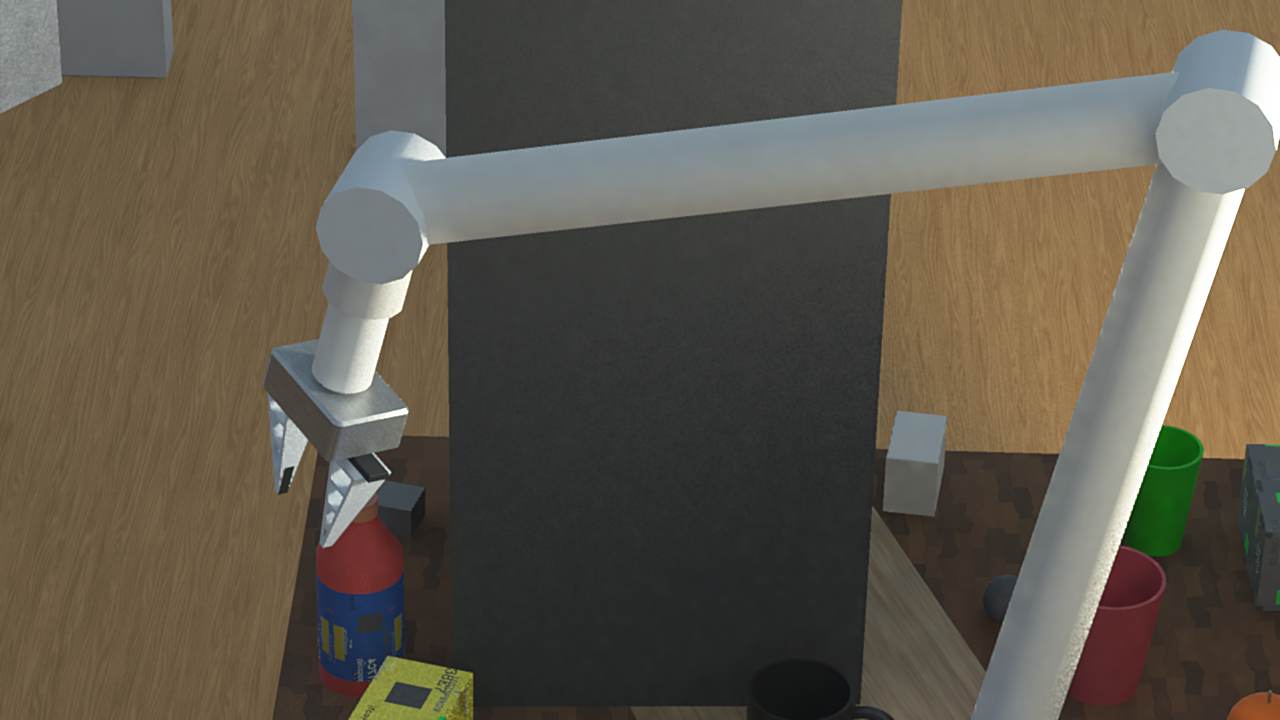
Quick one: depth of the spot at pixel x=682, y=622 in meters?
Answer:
2.96 m.
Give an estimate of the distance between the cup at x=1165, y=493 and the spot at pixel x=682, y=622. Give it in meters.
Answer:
0.44 m.
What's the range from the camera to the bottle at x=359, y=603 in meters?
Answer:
2.96 m.
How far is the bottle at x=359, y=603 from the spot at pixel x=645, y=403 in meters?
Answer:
0.29 m.
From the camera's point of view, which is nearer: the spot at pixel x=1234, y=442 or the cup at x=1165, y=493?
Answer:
The cup at x=1165, y=493.
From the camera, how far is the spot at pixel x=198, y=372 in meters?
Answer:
4.55 m.
